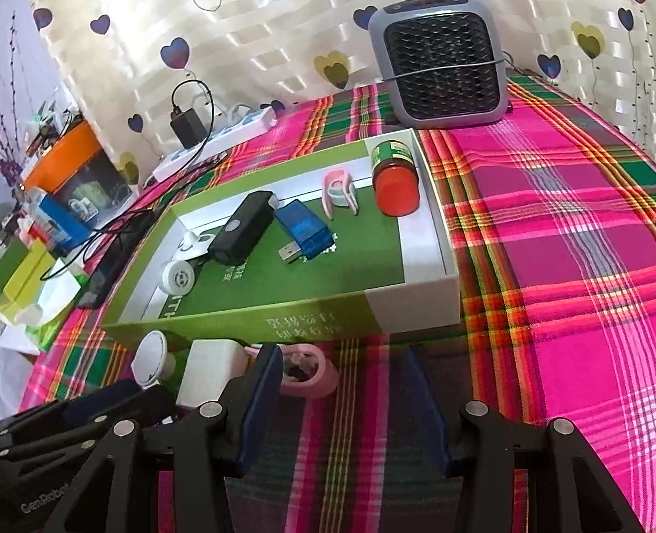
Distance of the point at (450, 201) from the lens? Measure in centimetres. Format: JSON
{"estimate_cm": 18.8}
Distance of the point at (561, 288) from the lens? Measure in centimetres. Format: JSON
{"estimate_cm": 11.8}
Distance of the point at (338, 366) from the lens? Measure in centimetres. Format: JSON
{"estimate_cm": 14.0}
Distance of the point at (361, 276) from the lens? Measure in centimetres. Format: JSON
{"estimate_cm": 17.1}
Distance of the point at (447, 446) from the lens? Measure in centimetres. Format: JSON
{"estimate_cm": 6.3}
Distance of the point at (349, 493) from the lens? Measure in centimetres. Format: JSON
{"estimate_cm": 9.7}
